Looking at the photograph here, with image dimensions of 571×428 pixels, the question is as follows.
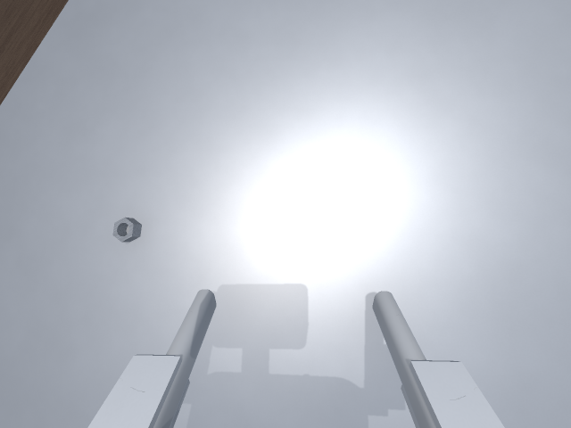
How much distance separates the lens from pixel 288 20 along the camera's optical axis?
177mm

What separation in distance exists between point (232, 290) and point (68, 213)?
15.4cm

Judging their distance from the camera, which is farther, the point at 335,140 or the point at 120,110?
the point at 120,110

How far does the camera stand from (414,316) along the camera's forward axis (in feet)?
0.467

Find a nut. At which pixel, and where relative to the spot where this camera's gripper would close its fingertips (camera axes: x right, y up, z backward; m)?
(122, 229), offset (-0.131, 0.040, -0.034)

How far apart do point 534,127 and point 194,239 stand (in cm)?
24.3

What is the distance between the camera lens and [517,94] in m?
0.148

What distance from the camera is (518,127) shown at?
0.146 metres

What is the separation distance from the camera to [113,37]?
0.647 ft

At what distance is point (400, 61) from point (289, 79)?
0.081 metres

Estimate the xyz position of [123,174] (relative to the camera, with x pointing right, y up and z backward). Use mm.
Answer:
(-132, 32, -181)

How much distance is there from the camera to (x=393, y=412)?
0.138 m

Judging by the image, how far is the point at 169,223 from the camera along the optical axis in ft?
0.562

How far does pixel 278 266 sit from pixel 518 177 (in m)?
0.166

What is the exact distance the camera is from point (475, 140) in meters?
0.149

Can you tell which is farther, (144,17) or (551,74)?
(144,17)

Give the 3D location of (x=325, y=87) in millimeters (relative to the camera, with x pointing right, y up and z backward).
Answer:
(30, 94, -167)
